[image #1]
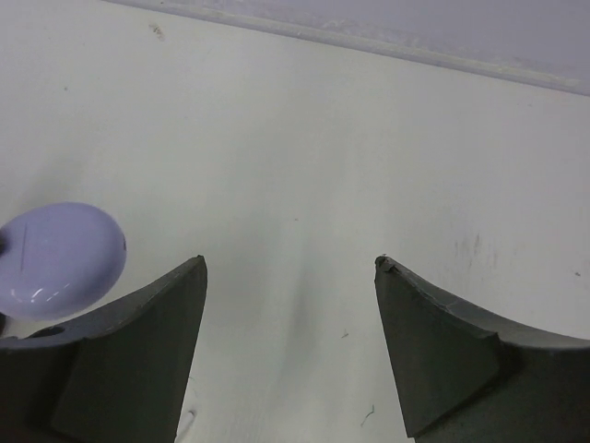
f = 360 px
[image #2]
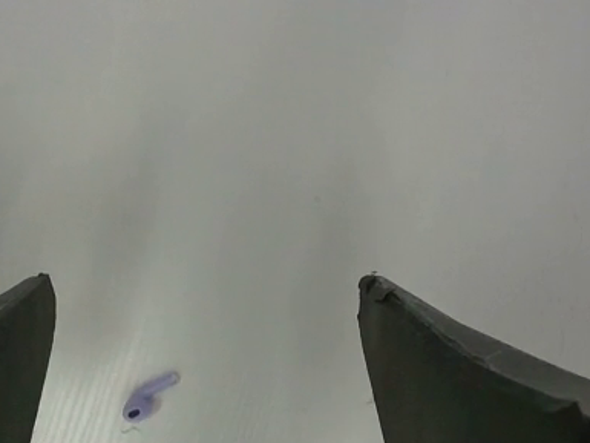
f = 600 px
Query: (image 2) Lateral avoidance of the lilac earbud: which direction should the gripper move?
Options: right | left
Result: right
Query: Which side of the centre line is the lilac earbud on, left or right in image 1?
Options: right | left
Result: left
